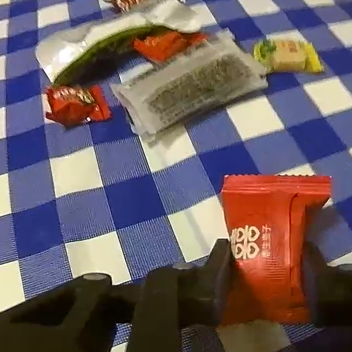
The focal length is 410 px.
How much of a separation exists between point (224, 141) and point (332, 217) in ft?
0.244

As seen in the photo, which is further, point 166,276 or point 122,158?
point 122,158

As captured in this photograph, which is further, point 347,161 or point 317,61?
point 317,61

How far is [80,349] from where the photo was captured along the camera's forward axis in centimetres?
7.2

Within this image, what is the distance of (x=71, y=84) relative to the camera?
0.263m

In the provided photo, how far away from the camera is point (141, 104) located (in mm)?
225

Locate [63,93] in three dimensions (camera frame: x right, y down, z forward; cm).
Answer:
(-6.9, -4.8, 23.4)

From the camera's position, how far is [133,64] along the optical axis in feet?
0.892

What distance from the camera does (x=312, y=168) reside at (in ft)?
0.705

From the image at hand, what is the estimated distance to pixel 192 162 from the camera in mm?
223

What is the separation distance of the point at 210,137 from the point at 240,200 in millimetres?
80

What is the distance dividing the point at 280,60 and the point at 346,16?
10.0 cm

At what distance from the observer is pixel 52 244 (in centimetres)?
20.0

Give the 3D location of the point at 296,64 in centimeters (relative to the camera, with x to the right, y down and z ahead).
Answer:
(7.9, -7.4, 25.3)

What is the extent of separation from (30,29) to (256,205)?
25.1cm

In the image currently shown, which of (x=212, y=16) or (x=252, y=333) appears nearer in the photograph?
(x=252, y=333)

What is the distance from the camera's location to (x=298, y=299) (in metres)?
0.132

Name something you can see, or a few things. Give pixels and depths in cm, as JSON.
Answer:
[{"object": "yellow-green cake", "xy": [287, 54], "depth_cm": 25.4}, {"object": "blue checked tablecloth", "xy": [7, 198], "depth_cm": 21.7}, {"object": "red snack packet", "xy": [273, 236], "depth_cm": 14.4}, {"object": "silver-green pouch", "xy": [89, 51], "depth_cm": 24.7}]
